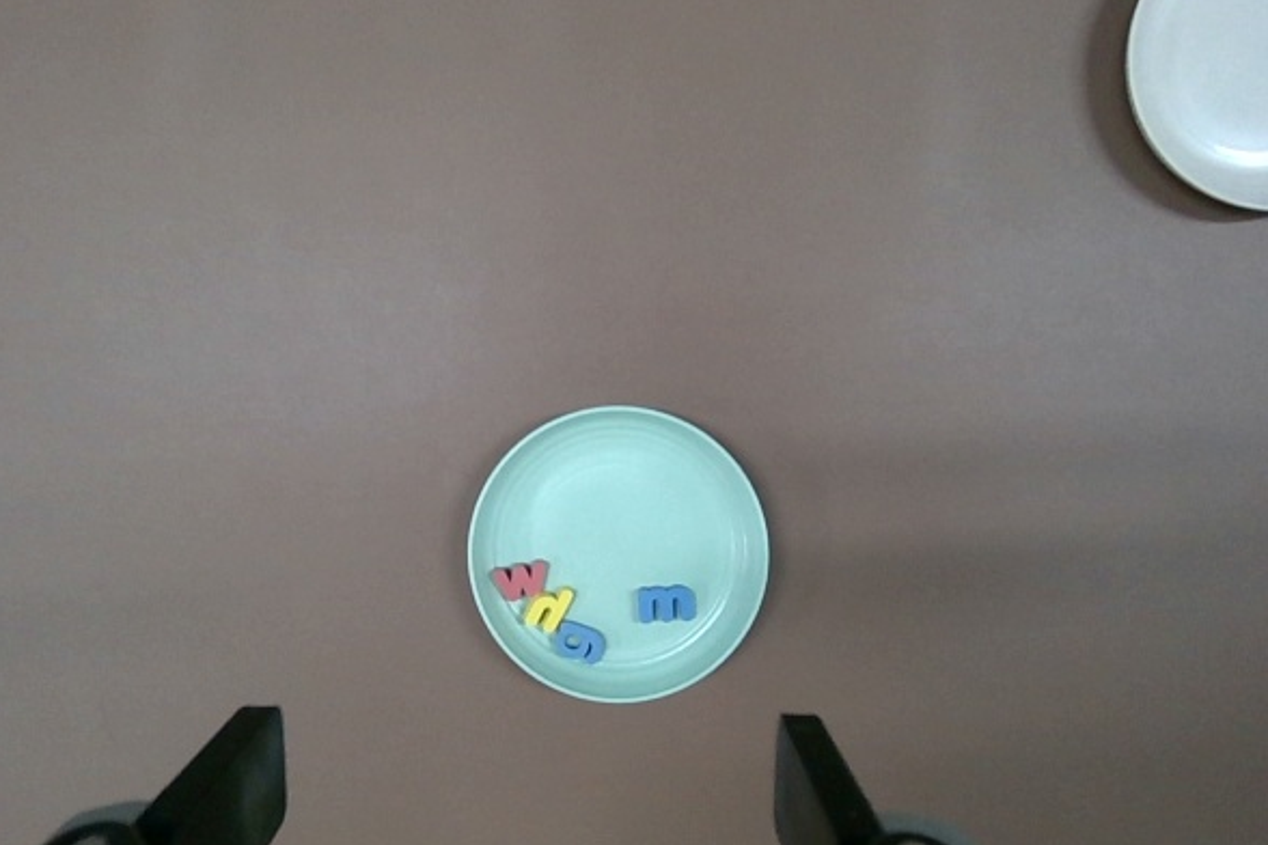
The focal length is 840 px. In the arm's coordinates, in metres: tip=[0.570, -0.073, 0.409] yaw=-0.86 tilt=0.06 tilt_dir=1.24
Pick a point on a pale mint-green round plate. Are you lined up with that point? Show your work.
Pale mint-green round plate: pixel (628, 496)
Going straight down, the gripper lands at: (589, 509)
Gap right in the picture ≈ 0.027 m
Gap up in the picture ≈ 0.008 m
Picture right, in the arm's axes = (cos(yaw), sin(yaw)) = (cos(-0.86), sin(-0.86)) = (0.652, -0.758)
Picture up, in the arm's axes = (-sin(yaw), cos(yaw)) = (0.758, 0.652)
Move = gap right * picture right + gap up * picture up = 0.027 * (0.652, -0.758) + 0.008 * (0.758, 0.652) = (0.024, -0.015) m
Goal = tip + move = (0.570, -0.073) + (0.024, -0.015) = (0.594, -0.088) m
Length of the move = sqrt(0.024^2 + (-0.015)^2) = 0.028 m
Lined up (within 0.02 m)? 0.028 >= 0.02, so no
